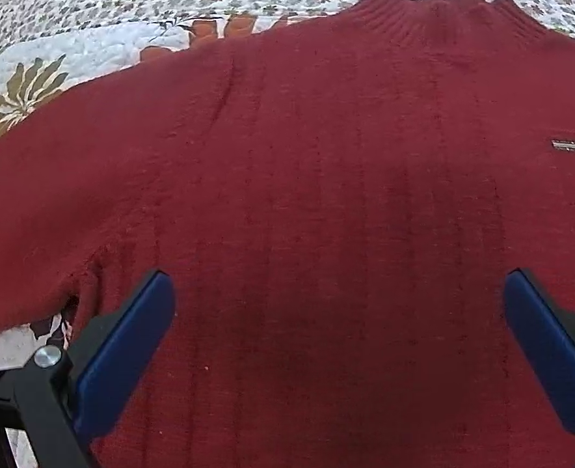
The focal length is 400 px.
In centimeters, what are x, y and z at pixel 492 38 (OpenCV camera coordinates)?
(15.6, -14.6, 25.0)

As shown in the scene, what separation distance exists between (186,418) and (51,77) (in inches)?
11.78

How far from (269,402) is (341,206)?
0.355 ft

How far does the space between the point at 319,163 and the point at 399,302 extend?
0.296ft

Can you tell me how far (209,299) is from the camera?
0.651ft

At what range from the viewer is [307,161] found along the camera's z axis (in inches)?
8.90

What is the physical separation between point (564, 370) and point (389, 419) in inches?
4.47

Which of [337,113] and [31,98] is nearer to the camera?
[337,113]

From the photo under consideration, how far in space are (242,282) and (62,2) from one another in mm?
411

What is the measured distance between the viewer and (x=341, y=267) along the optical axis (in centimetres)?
19.8

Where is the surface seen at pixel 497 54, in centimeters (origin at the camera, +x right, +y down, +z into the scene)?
(15.5, -12.9, 24.4)

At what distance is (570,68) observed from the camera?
0.228 metres

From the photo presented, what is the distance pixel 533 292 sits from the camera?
0.090 metres

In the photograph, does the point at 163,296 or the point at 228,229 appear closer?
the point at 163,296

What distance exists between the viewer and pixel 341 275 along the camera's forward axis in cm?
19.7

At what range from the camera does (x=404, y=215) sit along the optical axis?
0.205m

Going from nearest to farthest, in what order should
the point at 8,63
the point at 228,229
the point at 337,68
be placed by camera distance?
1. the point at 228,229
2. the point at 337,68
3. the point at 8,63

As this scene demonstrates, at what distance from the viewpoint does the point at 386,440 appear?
0.166m

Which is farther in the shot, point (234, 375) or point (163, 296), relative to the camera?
point (234, 375)

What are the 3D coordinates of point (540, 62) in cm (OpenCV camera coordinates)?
(19.0, -12.4, 23.6)

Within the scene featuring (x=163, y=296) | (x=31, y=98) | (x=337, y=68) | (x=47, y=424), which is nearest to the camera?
(x=47, y=424)

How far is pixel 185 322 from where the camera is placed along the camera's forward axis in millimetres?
194

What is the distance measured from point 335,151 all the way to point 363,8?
0.144 meters
